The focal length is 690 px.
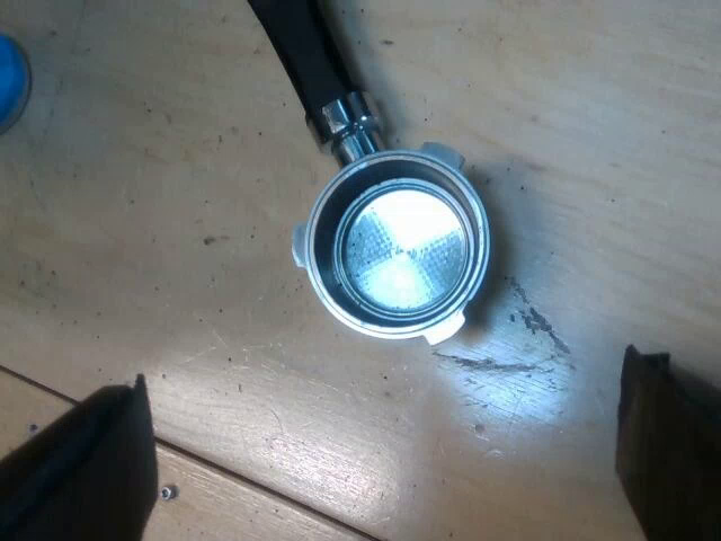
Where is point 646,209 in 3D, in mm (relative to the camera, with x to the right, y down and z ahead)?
(91, -24, 230)

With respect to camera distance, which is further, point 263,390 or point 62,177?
point 62,177

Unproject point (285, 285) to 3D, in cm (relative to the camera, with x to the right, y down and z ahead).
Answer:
(-3.3, 0.1, 26.5)

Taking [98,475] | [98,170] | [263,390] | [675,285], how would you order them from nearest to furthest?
[98,475] → [675,285] → [263,390] → [98,170]

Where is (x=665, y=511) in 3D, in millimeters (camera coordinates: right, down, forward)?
(41, 32, 96)

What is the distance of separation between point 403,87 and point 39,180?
16.7 centimetres

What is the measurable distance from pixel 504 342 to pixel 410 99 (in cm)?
9.7

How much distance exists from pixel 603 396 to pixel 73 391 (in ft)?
0.683

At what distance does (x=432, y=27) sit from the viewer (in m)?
0.261

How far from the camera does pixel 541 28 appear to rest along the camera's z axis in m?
0.248

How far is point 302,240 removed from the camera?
22.4 cm

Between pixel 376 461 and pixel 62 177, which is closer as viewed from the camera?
pixel 376 461

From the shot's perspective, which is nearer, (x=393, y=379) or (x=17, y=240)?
(x=393, y=379)

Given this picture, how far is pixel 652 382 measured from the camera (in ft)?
0.330

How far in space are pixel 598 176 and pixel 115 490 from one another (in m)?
0.192

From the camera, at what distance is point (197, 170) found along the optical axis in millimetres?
283

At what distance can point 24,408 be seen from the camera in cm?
29.3

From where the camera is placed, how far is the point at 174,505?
267mm

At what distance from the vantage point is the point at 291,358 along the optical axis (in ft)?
0.856

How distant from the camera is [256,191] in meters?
0.274

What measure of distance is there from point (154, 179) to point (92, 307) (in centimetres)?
5.9

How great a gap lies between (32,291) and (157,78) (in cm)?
10.6

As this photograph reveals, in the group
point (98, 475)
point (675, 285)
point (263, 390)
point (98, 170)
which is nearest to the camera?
point (98, 475)
